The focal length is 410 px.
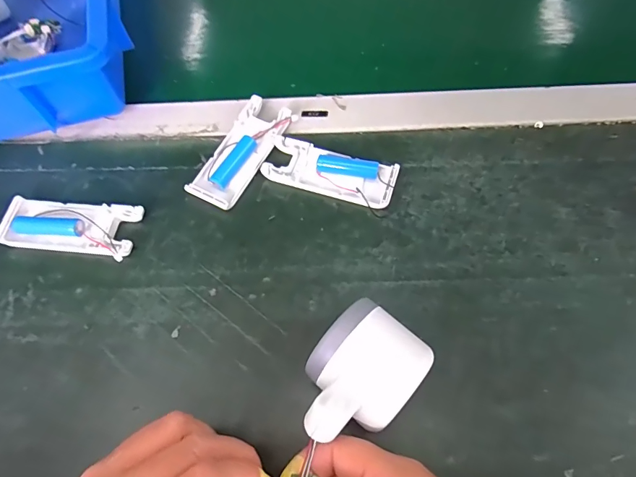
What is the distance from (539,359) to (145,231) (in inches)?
11.70

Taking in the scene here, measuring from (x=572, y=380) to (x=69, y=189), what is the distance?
1.315 ft

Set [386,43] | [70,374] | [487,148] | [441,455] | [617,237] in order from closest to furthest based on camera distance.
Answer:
[441,455], [70,374], [617,237], [487,148], [386,43]

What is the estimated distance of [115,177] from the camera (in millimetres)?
347

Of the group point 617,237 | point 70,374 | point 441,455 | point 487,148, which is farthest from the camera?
point 487,148

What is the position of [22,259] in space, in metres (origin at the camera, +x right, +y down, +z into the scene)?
(-0.226, 0.016, 0.314)

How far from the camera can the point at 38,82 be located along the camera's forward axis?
30.5 cm

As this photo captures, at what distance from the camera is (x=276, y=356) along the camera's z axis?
0.901ft

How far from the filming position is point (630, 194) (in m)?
0.321

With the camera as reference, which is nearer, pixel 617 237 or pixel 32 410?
pixel 32 410

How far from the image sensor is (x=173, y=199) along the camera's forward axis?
333 millimetres

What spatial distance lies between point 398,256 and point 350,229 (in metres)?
0.042

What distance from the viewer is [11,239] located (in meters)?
0.314

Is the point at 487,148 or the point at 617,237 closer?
the point at 617,237

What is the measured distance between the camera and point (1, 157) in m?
0.350

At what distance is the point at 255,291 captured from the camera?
0.298m

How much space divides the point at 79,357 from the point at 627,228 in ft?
1.336

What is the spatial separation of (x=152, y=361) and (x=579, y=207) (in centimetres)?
33.6

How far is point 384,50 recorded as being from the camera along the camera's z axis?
0.409 m

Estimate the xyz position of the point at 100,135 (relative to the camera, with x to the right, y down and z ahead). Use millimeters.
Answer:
(-190, -90, 359)

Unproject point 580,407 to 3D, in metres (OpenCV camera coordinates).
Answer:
(0.164, 0.105, 0.257)

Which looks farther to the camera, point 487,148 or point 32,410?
point 487,148

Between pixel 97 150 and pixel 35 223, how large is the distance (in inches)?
3.08
